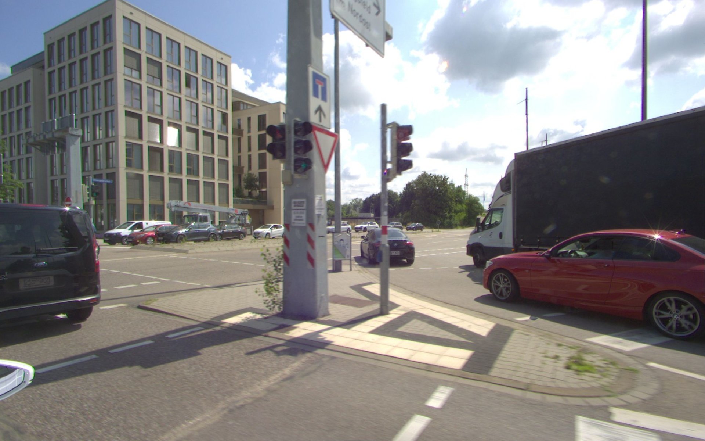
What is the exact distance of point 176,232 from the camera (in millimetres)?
24310

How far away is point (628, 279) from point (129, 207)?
1936 inches

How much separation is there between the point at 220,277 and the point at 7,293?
20.9 ft

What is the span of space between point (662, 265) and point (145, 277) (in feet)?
38.5

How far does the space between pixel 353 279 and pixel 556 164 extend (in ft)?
21.1

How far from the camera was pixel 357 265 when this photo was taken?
14066 millimetres

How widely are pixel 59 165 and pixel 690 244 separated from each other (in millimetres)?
62577

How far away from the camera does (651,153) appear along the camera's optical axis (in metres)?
7.89

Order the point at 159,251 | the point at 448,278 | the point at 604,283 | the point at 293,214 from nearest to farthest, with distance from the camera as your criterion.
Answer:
the point at 604,283 < the point at 448,278 < the point at 159,251 < the point at 293,214

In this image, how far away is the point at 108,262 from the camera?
5.59 meters

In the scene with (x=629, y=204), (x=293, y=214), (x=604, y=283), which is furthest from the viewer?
(x=293, y=214)

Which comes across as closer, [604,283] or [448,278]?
[604,283]

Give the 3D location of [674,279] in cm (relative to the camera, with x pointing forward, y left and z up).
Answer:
(482, -430, -67)

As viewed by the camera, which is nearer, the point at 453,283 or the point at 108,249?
the point at 108,249

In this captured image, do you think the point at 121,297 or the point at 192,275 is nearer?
the point at 121,297

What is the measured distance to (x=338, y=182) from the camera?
478 inches

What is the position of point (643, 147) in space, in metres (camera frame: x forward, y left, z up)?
(8.03, -6.47, 1.72)

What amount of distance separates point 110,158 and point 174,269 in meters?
39.9

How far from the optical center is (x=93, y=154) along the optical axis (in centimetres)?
4462

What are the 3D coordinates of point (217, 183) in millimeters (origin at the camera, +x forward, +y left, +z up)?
(54251, 20381, 6347)

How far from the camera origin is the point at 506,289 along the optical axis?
23.2 ft

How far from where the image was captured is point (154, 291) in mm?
8456

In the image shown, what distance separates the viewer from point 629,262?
5391 millimetres
